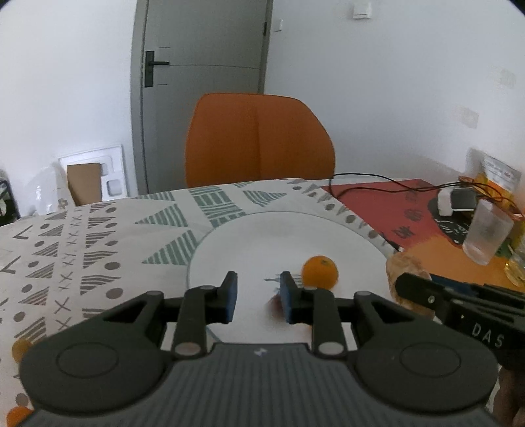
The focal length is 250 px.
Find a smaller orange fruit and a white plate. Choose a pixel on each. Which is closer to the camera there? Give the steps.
Smaller orange fruit: at (320, 270), depth ~ 23.6 cm
White plate: at (261, 245), depth ~ 28.5 cm
Depths: 23.6 < 28.5
Closer: smaller orange fruit
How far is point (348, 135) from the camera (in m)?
1.005
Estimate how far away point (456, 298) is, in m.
0.112
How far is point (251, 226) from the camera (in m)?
0.291
